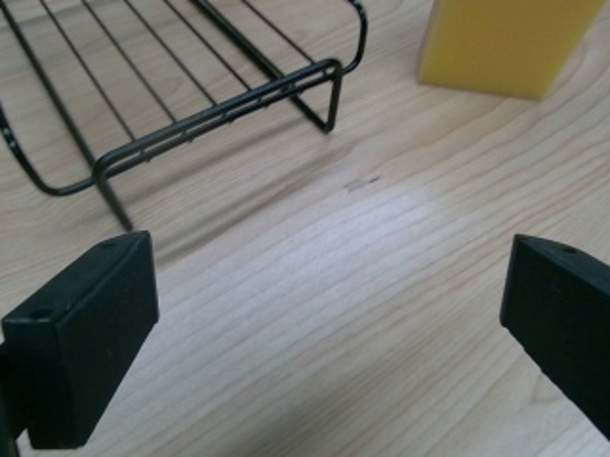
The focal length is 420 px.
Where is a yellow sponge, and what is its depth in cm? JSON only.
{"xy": [500, 44], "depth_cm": 20.4}
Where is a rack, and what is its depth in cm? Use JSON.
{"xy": [283, 86], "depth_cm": 16.2}
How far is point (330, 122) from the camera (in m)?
0.20
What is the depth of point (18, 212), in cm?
18.1
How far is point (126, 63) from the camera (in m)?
0.23
